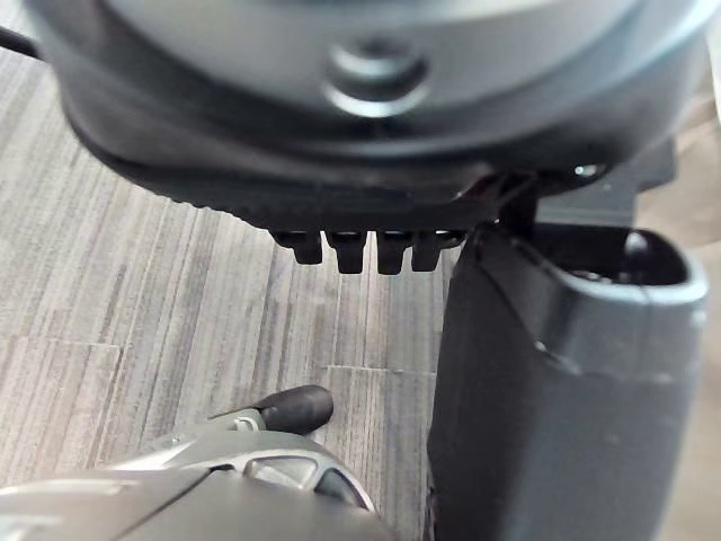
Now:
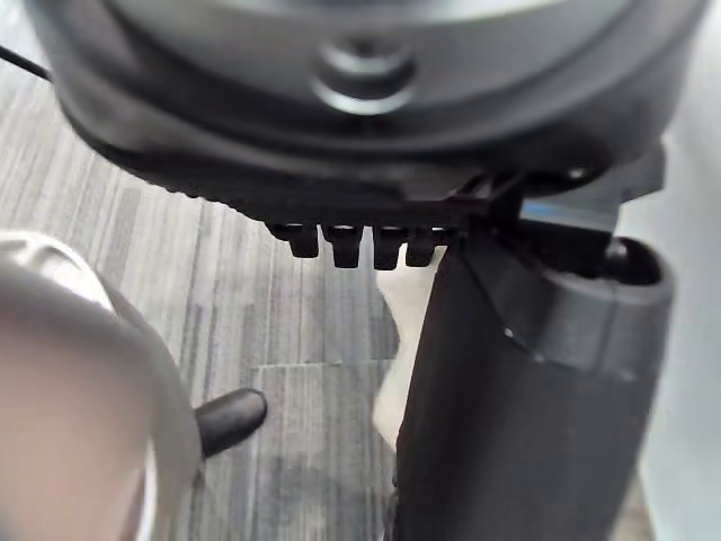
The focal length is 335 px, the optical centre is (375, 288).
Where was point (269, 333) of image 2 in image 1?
[339, 334]
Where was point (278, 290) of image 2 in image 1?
[347, 293]
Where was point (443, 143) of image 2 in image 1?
moved
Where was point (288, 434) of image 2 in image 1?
[352, 433]
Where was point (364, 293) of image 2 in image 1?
[425, 306]
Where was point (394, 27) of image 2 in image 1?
moved
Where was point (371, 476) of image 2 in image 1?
[426, 484]
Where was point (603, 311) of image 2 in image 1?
moved
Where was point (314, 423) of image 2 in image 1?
[376, 426]
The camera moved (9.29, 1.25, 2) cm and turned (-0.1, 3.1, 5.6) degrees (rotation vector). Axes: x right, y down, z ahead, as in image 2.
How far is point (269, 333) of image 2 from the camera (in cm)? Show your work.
Match in image 1: (339, 334)
Lens distortion: small
Without the rotation = (339, 334) rotated by (0.1, -3.1, -5.6) degrees = (325, 338)
Shift in x = 325 - 269 = 56 px
Pixels from centre = 325 - 375 = -50 px
Depth = (focal length × move right - pixels from centre × move ahead) / shift = (335 × 9.29 - (-50) × 2) / 56 = (3112.15 - (-100)) / 56 = 3212.15 / 56 = 57.4 cm
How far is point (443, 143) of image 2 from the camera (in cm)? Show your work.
Match in image 1: it moved, so can't triangulate
Depth by eye ≈ 4.6 cm
